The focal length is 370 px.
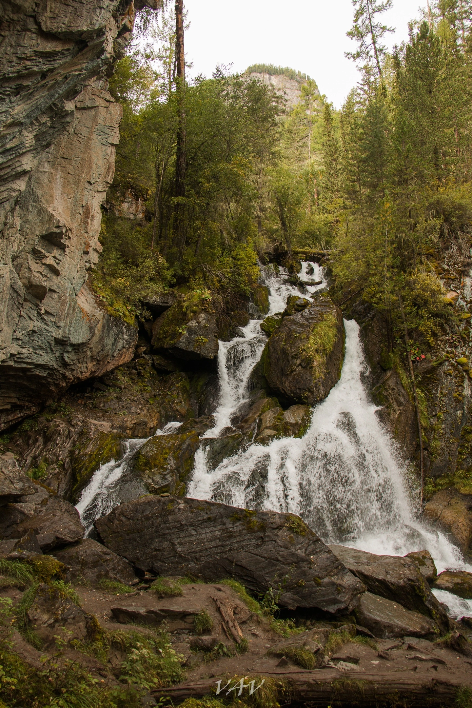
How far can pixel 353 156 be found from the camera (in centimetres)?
1927

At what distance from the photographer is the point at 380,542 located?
1012 cm

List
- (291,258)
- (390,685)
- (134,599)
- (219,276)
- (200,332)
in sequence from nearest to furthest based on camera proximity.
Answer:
(390,685) < (134,599) < (200,332) < (219,276) < (291,258)

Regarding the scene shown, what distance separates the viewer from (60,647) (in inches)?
158

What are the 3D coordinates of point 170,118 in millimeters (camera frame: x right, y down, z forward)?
(-2829, -10151, 15836)

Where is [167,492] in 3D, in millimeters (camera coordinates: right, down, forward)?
(-1872, 3784, 10078)

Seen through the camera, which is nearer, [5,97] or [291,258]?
[5,97]

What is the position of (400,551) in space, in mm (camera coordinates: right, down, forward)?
(4372, 5271, 9805)

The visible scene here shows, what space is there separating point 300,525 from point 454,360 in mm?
8993

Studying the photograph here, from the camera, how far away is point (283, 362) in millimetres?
13797

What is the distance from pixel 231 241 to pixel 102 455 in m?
13.6

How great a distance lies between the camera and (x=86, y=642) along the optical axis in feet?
14.1

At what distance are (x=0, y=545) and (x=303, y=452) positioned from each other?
26.0 feet

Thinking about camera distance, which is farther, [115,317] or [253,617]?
[115,317]

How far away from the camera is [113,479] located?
34.7 ft

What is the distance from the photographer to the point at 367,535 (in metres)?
10.4

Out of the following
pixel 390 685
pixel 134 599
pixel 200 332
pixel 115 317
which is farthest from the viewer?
pixel 200 332

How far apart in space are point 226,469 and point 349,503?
373 centimetres

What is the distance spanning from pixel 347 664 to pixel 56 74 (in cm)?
1147

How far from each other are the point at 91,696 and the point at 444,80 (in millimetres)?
23033

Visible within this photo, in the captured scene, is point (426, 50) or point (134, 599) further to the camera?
point (426, 50)

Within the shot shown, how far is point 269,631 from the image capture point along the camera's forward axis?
5895 mm

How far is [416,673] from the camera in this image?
4.83 m
